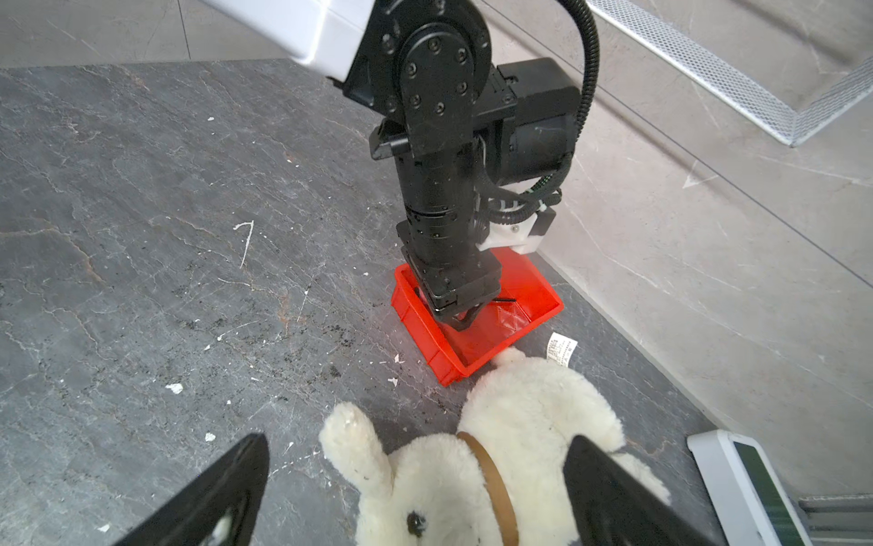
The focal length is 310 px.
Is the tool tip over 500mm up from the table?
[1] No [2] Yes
[1] No
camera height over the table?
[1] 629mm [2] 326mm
[2] 326mm
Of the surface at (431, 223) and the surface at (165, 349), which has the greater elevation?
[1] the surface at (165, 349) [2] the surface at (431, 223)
[2] the surface at (431, 223)
